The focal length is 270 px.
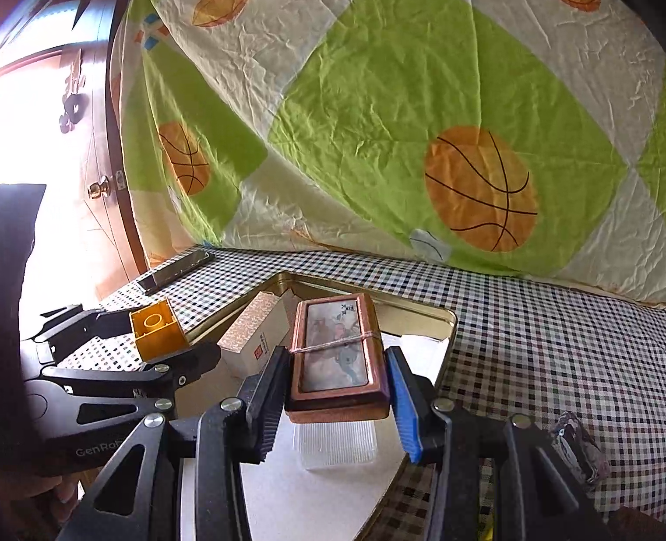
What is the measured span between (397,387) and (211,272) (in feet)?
1.382

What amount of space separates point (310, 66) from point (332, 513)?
0.460 metres

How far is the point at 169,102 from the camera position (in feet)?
1.266

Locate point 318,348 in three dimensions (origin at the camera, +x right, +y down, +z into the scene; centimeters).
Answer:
(-0.6, 3.5, 11.8)

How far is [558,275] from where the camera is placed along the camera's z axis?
0.287 metres

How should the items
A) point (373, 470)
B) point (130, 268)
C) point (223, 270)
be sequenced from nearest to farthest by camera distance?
point (373, 470), point (223, 270), point (130, 268)

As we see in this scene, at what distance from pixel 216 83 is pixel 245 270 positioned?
33.9cm

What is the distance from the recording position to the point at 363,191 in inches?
14.19

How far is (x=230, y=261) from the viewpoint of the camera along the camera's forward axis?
0.474 meters

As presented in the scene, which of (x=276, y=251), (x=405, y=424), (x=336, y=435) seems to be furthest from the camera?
(x=276, y=251)

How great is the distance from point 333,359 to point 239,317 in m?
0.145

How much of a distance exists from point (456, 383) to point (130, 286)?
552 mm

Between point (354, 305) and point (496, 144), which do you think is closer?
point (354, 305)

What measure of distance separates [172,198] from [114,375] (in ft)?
1.775

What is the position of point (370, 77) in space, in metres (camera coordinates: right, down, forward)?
(0.046, -0.243, 0.271)

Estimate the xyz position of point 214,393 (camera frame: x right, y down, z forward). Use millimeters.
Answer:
(-103, 106, 200)

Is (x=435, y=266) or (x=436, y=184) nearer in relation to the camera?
(x=436, y=184)

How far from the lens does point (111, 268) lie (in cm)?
71.7

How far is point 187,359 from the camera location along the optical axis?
121 millimetres

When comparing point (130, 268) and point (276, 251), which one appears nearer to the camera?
point (276, 251)

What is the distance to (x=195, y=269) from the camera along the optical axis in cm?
45.5

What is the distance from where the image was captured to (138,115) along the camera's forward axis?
1.394ft

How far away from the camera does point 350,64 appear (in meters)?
0.271
